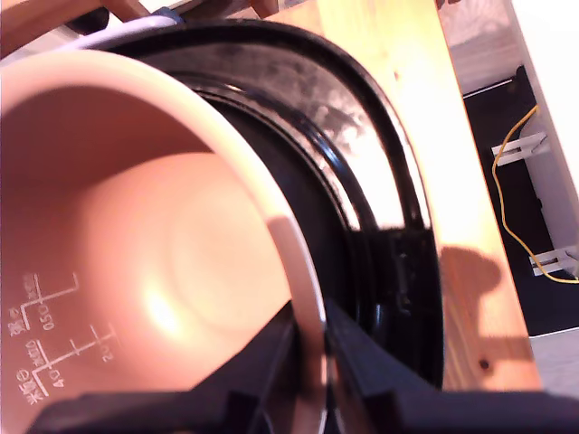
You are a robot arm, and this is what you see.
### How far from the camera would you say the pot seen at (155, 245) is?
The pot seen at (155, 245) is at a depth of 18.9cm.

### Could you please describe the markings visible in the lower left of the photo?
They are pale measuring lines with numbers and some written characters.

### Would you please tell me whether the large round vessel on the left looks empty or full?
It looks empty, with its smooth inner base in view.

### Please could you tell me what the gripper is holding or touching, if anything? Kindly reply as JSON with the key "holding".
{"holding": "the rim of a peach-coloured pot"}

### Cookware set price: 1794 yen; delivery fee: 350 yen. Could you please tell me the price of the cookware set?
1794 yen

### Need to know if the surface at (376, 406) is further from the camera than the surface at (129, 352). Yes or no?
no

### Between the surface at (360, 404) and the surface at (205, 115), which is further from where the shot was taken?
In this photo, of the surface at (205, 115) and the surface at (360, 404), the more distant one is the surface at (205, 115).

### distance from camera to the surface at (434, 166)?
The photo places the surface at (434, 166) at a depth of 34.4cm.

